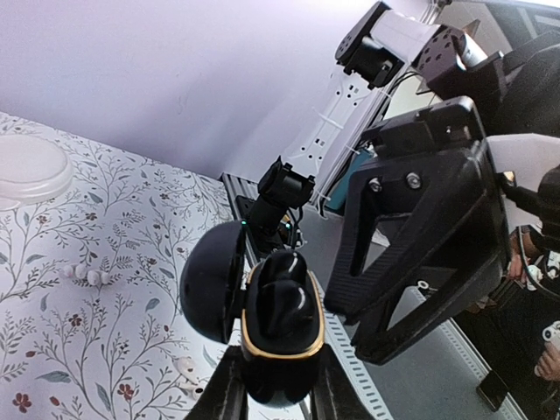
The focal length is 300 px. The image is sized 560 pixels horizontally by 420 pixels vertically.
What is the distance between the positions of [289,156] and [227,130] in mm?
255

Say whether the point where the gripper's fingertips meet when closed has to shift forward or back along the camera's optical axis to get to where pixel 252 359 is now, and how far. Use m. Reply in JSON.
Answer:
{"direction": "back", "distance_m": 0.027}

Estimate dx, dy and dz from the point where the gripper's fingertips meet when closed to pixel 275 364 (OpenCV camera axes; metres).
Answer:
(-0.001, -0.014, -0.030)

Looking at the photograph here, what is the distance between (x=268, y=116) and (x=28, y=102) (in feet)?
1.91

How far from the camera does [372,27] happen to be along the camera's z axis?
1.195 feet

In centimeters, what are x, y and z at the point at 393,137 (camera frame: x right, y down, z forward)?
(5.9, -3.5, 14.2)

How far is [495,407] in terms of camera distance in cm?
38.7

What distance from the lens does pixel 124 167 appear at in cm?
53.0

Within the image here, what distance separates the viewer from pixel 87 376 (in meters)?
0.20

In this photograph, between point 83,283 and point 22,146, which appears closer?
point 83,283

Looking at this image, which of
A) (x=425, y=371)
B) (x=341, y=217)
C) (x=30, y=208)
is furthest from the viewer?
(x=341, y=217)

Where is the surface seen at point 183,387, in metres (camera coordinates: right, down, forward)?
(-0.090, 0.174, 0.241)

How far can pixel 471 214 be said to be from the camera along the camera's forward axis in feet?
0.37

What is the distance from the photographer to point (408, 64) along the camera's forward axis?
0.26m

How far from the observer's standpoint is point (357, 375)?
0.36 metres

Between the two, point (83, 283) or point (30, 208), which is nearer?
point (83, 283)

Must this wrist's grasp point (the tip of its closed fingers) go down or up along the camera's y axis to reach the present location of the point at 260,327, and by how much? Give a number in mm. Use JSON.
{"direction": "up", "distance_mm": 22}

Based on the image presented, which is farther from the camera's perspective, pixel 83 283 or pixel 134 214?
pixel 134 214

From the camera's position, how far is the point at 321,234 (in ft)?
2.36

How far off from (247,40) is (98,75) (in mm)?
335

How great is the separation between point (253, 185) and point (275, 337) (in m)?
0.71

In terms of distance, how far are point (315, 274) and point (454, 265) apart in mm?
437

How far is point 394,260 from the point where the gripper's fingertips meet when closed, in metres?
0.05

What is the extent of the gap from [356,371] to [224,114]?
585 millimetres

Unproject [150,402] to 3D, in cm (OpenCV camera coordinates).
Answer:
(-11.4, 17.5, 21.1)

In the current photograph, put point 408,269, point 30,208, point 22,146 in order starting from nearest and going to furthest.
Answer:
1. point 408,269
2. point 30,208
3. point 22,146

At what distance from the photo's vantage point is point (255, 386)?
0.225 feet
